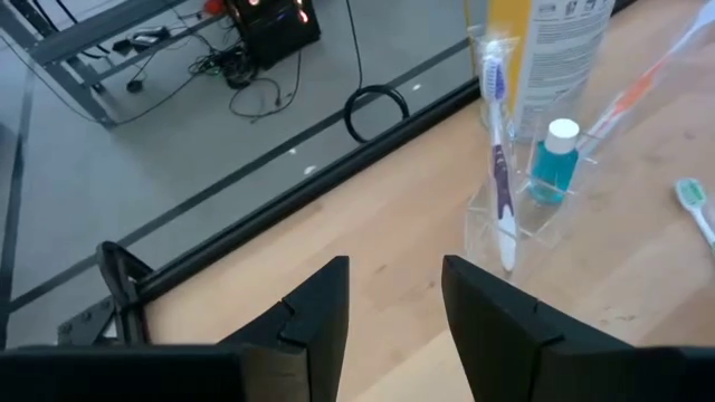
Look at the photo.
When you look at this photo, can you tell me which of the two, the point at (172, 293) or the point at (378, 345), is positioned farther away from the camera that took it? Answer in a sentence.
Measured from the camera, the farther of the point at (172, 293) and the point at (378, 345) is the point at (172, 293).

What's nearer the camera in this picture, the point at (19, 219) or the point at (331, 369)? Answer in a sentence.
The nearer to the camera, of the point at (19, 219) and the point at (331, 369), is the point at (331, 369).

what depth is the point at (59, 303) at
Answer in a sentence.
The scene depth at the point at (59, 303) is 1.55 meters.

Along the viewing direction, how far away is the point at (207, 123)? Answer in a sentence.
Relative to the camera, the point at (207, 123) sits at a depth of 2.11 meters.

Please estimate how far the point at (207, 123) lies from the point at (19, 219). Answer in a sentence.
The straight-line distance between the point at (207, 123) and the point at (19, 219) is 1.14 meters.

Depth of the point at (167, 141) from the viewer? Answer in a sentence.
The camera is separated from the point at (167, 141) by 2.09 meters.

